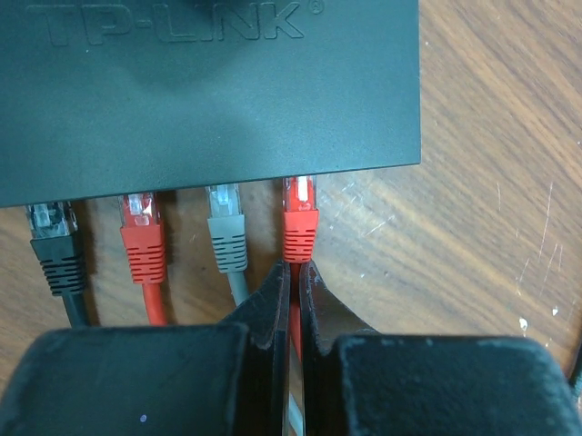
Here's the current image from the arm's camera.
Question: If I'm looking through this camera, how far away is the surface at (478, 23)? Report lengths in inches.
Answer: Close to 6in.

Question: Tell me the distance between the surface at (284, 233) and the surface at (381, 212). Report lengths in inches.
Answer: About 2in.

Question: Compute the depth of the surface at (373, 223) in camera coordinates. Report lengths in inches.
Answer: 6in or so.

